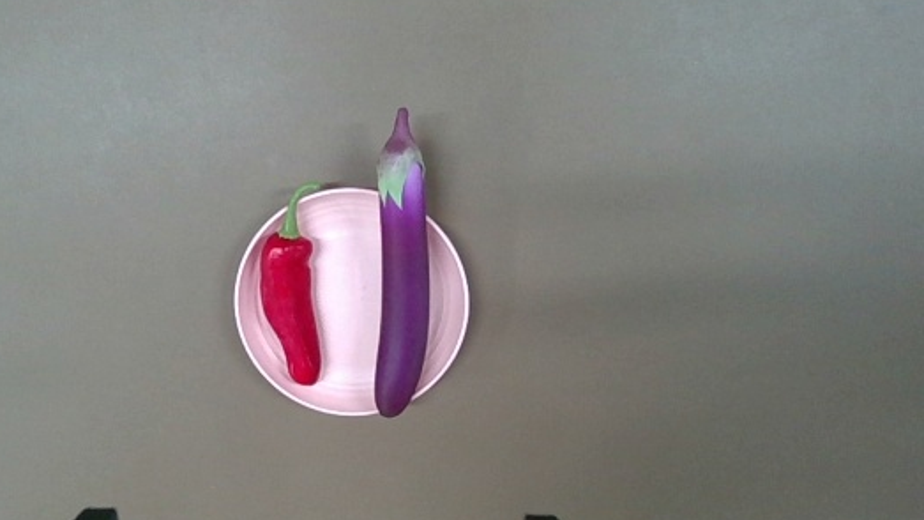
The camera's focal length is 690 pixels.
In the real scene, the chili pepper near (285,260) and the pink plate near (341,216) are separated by 66 mm, point to point.
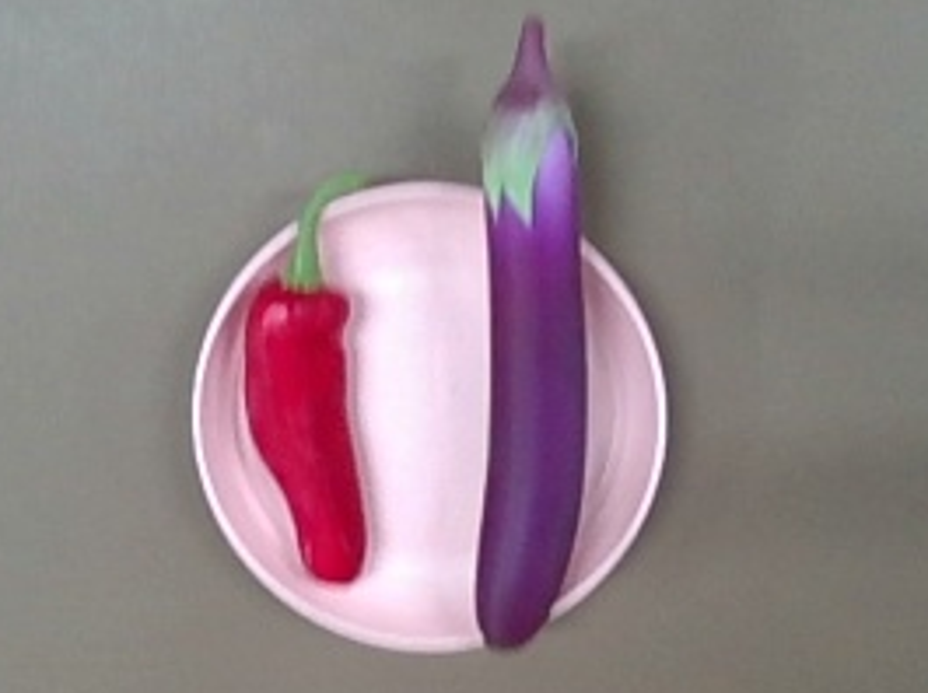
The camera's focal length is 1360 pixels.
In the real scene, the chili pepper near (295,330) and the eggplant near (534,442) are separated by 105 mm, point to point.
